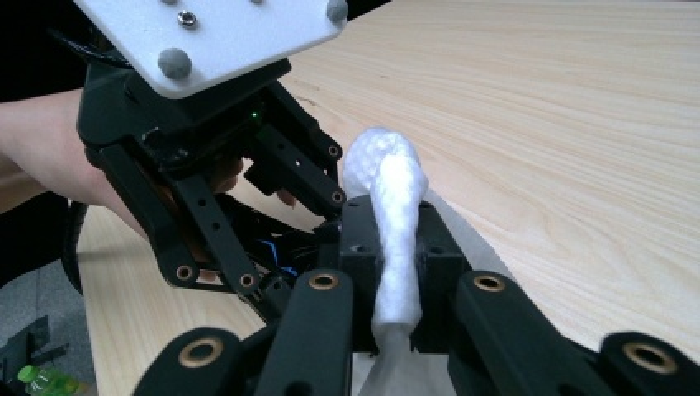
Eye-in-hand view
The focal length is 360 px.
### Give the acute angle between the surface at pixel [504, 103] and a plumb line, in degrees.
90

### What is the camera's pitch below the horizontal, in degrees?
40

